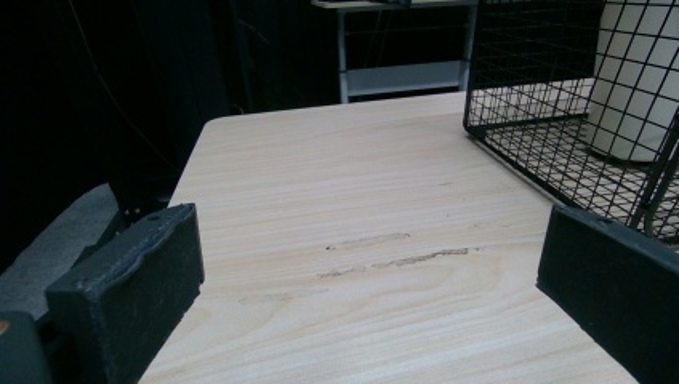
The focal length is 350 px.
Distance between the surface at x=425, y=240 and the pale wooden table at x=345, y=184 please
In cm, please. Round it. Just about 10 cm.
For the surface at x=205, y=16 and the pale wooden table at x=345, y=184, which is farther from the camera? the surface at x=205, y=16
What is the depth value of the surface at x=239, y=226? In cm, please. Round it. The surface at x=239, y=226 sits about 26 cm away.
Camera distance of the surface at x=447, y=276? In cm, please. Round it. Approximately 21 cm.
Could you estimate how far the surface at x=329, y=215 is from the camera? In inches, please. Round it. Looks like 11 in.
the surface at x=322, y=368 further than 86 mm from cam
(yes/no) yes
